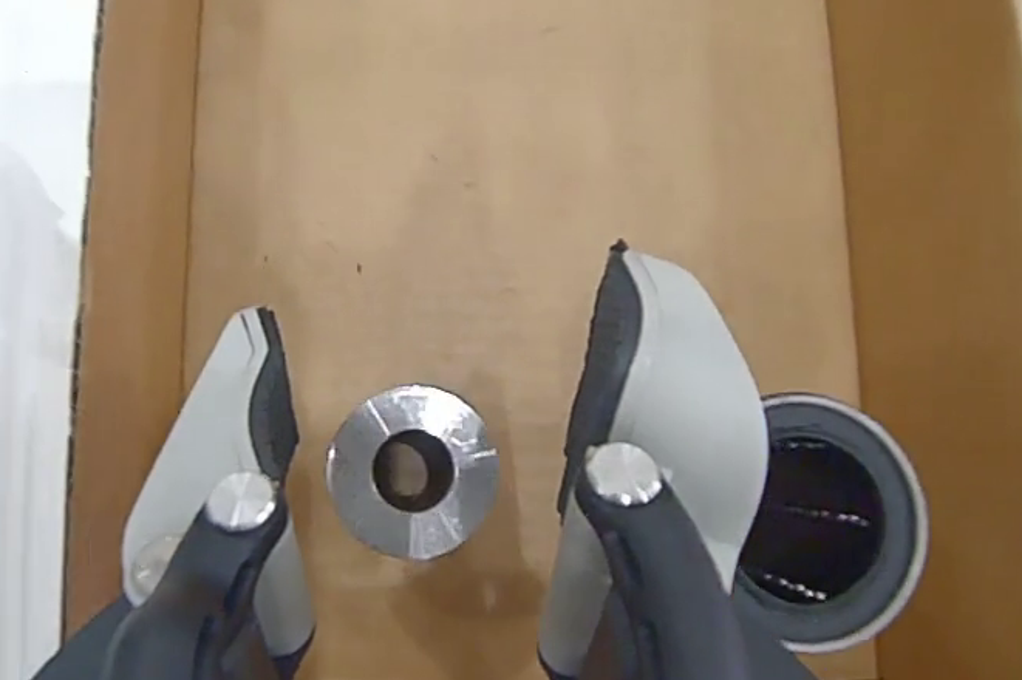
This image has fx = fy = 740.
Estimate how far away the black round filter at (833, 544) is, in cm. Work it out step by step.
True size ≈ 4.8 cm
Opposite edges: (816, 649), (856, 410)
Size in pixels = √((856 - 816)² + (649 - 410)²) = 242 px
Depth = focal length × true size / size in pixels = 740 × 4.8 / 242 = 14.7 cm
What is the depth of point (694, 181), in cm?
22.6
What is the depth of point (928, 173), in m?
0.194
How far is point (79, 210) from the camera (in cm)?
21.9
